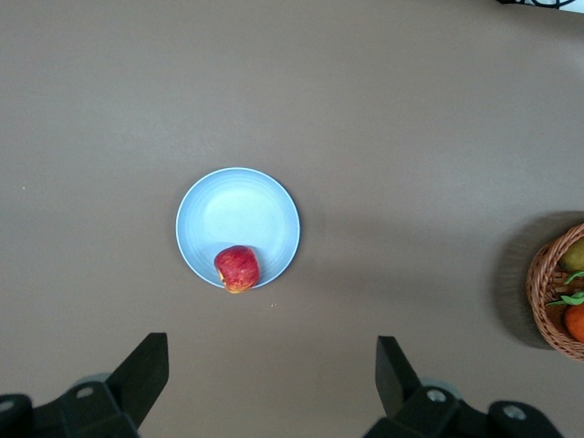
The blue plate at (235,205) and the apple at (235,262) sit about 10.3 cm from each other.
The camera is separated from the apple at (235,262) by 53.2 cm.
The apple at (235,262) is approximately 6.2 cm in width.
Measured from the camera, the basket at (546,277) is 55.0 cm away.
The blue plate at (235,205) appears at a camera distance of 58.5 cm.
